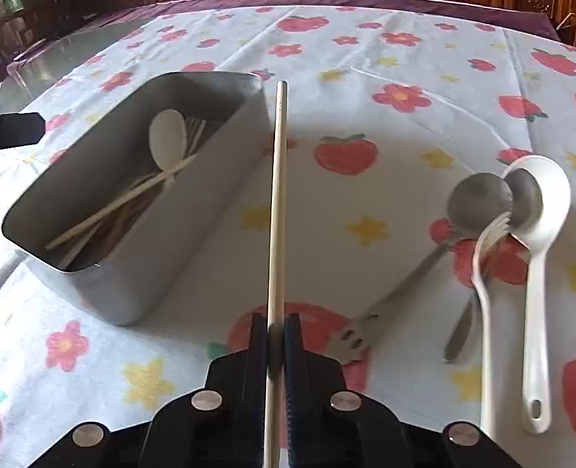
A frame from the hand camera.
Could you tell me how far apart point column 552, row 247 and point column 240, row 312 really are?
20.3 cm

In this image, which is closer: point column 415, row 199 or point column 396, row 66?
point column 415, row 199

Where along the depth axis is point column 248, row 252, counting from the camera?
23.5 cm

Need depth of point column 552, row 247 from the camera.
20.5 cm

Which is the closer of the two, point column 352, row 125 or point column 224, row 276?
point column 224, row 276

the depth at point column 240, row 312?
20.8 cm

